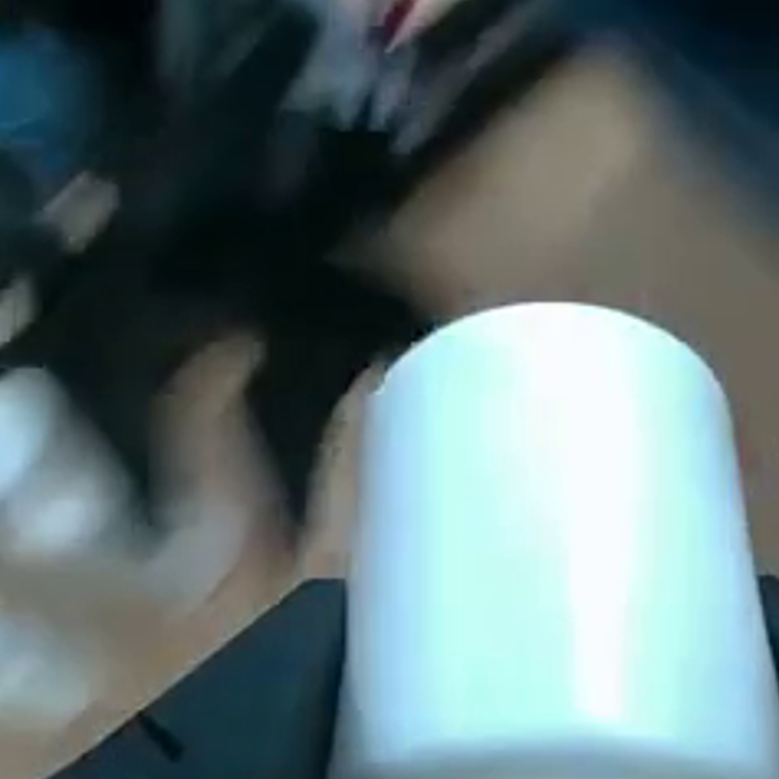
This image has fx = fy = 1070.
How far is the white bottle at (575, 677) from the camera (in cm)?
8.6
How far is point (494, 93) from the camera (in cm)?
56.0
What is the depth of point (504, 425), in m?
0.10
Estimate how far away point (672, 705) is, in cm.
8.0
